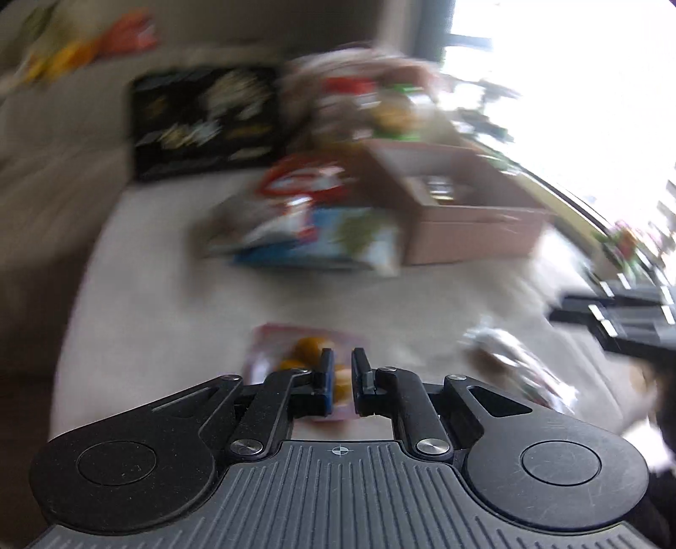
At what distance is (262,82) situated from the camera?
0.389 m

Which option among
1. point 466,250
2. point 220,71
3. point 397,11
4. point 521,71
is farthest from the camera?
point 521,71

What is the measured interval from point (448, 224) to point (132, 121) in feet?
1.404

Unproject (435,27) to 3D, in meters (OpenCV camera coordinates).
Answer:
(0.358, -0.933, 0.854)

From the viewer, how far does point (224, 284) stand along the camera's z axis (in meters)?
0.261

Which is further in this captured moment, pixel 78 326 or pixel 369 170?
pixel 369 170

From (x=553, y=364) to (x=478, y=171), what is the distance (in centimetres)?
32.9

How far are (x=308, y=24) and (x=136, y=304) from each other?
1240 mm

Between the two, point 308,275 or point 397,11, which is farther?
point 397,11

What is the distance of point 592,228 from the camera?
1571 millimetres

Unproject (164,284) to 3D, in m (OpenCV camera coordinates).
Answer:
(-0.155, 0.005, 0.250)

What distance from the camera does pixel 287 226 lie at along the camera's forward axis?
0.275 meters

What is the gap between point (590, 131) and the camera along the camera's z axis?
1601 mm

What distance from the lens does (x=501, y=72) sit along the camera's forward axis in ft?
6.846

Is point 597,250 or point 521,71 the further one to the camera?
point 521,71

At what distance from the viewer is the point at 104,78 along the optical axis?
0.637 m

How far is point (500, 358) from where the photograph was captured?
231 millimetres

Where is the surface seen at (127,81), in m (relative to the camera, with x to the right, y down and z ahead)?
(-0.669, -0.626, 0.684)

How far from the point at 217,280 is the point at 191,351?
76 mm

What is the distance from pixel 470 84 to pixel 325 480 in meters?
2.979

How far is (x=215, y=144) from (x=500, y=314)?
417mm

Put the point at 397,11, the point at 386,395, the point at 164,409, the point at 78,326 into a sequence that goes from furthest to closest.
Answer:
1. the point at 397,11
2. the point at 78,326
3. the point at 386,395
4. the point at 164,409

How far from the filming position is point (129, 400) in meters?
0.166
